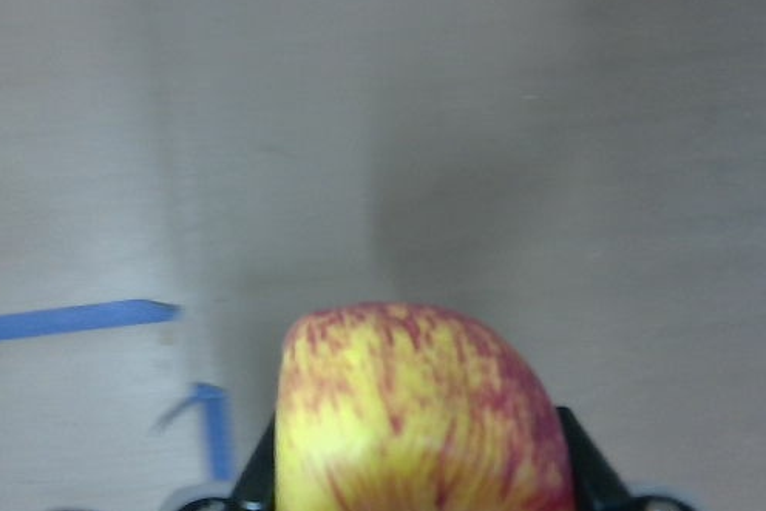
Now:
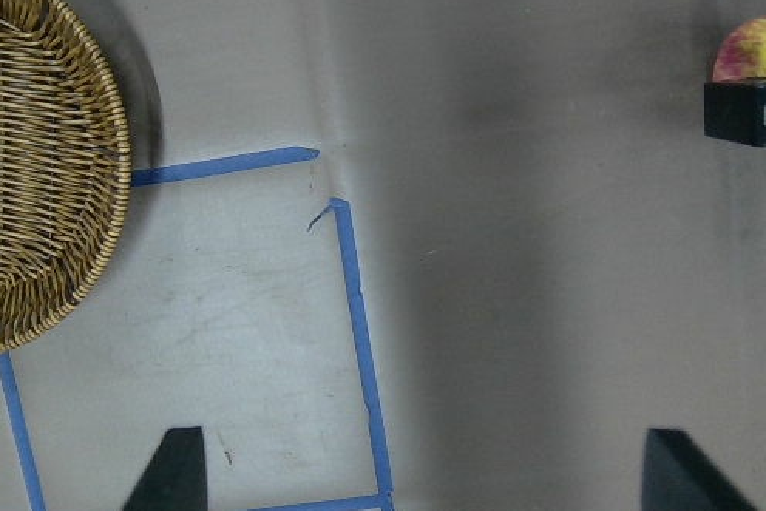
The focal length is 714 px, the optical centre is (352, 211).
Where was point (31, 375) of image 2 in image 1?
out of view
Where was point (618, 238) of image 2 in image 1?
hidden
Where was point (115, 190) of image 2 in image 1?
out of view
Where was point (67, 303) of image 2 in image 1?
out of view
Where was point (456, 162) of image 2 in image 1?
hidden
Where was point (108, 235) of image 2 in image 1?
out of view
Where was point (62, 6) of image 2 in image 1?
out of view
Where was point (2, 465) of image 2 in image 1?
out of view
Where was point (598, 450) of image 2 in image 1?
out of view
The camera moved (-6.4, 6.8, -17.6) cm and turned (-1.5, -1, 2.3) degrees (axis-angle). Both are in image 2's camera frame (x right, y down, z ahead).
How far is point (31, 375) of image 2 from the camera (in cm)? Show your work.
In image 1: out of view, so can't triangulate
Depth: about 46.9 cm
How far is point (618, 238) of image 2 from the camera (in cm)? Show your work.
In image 1: hidden, so can't triangulate
Depth: about 44.2 cm
